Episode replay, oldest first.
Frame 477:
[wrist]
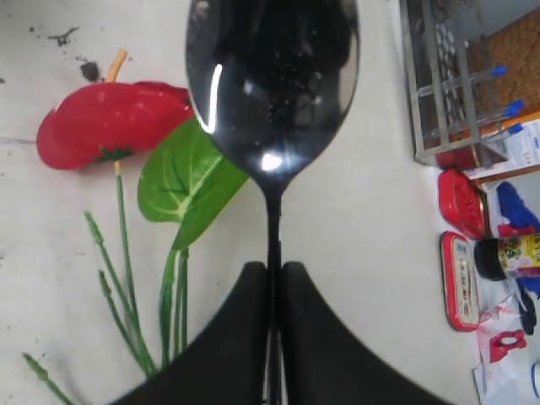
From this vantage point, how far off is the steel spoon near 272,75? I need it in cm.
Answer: Estimated at 10.2 centimetres.
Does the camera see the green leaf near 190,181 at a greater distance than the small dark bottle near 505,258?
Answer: no
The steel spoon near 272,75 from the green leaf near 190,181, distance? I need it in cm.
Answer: approx 11.2 centimetres
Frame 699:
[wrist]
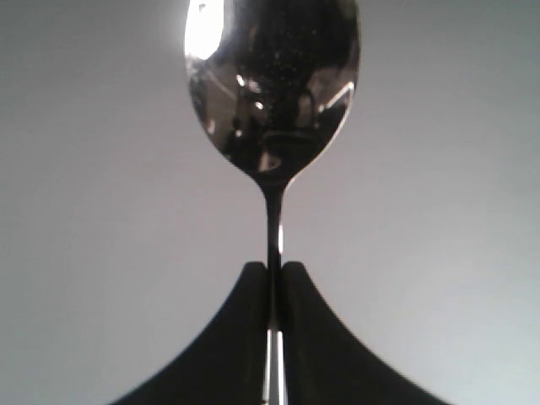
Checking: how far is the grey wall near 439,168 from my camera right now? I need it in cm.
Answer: Close to 62.3 centimetres.
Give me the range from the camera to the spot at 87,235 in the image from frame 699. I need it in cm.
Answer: Roughly 64.5 centimetres.
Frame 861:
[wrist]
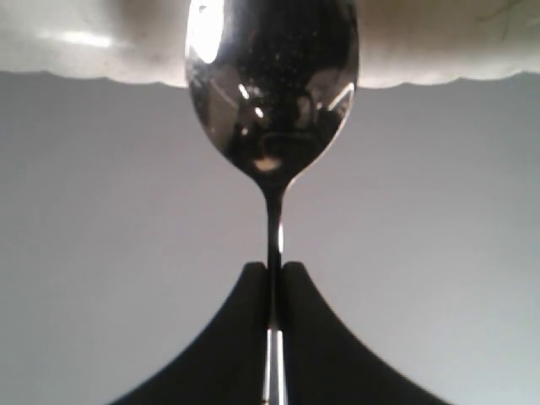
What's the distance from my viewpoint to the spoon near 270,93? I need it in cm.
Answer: 10.1 centimetres or so.
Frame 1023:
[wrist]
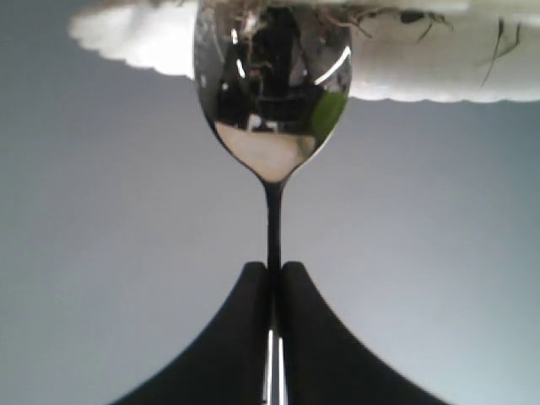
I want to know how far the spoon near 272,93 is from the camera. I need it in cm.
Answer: Around 10.3 centimetres.
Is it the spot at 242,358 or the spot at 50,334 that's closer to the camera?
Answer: The closer one is the spot at 242,358.
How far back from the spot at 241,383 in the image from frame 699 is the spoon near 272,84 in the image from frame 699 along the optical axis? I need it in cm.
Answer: by 4.0 centimetres
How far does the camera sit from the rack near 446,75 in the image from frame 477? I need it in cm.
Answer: Its depth is about 58.3 centimetres.
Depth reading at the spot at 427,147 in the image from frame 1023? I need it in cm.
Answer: It's about 66.7 centimetres away.
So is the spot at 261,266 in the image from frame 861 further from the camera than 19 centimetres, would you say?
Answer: no
